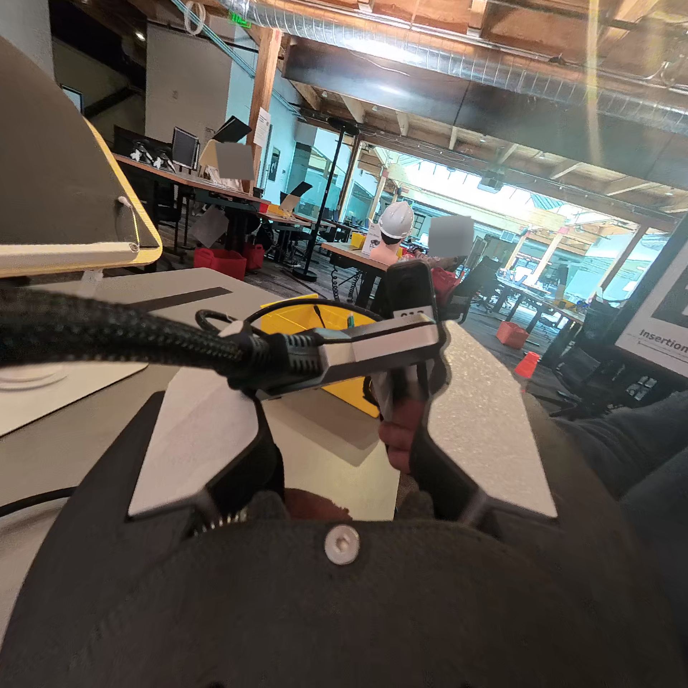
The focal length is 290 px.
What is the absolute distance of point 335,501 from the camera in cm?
34.1

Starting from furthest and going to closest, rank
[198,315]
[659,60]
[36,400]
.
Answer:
[659,60] → [198,315] → [36,400]

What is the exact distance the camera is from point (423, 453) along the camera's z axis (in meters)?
0.07

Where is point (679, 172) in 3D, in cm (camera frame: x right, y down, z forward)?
(368.8, -189.0, 317.6)

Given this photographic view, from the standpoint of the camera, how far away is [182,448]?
69 mm

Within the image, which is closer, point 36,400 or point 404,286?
point 404,286

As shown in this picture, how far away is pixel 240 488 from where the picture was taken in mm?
68

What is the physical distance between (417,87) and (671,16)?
2.22 m

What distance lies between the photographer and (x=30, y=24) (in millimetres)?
4308

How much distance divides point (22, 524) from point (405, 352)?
1.129 feet

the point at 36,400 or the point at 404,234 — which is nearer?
the point at 36,400

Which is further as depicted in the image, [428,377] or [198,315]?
[198,315]

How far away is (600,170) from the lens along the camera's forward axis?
4.69 metres

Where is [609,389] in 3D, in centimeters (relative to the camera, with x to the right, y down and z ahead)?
(189.9, 32.4, 206.6)

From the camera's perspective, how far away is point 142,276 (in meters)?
0.75

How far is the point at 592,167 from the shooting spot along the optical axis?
4711mm

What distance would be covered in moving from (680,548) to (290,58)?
5.55 metres

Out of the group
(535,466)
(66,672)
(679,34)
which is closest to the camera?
(66,672)

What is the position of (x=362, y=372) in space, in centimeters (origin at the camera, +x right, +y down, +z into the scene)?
(0.7, 1.0, 10.5)

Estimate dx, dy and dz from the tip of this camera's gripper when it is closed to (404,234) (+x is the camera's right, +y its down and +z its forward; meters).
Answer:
(0.373, -0.660, 1.630)

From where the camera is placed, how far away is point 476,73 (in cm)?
299.1

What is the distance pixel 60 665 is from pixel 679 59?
492.0 centimetres

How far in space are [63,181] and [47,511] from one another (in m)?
0.36

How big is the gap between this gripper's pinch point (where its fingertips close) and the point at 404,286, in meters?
0.17

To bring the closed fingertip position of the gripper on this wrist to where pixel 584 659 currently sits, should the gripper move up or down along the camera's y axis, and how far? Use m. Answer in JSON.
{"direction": "down", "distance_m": 0.052}

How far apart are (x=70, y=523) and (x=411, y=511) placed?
66 millimetres

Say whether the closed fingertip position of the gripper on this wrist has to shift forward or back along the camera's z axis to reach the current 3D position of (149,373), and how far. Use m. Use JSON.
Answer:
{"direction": "forward", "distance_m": 0.294}
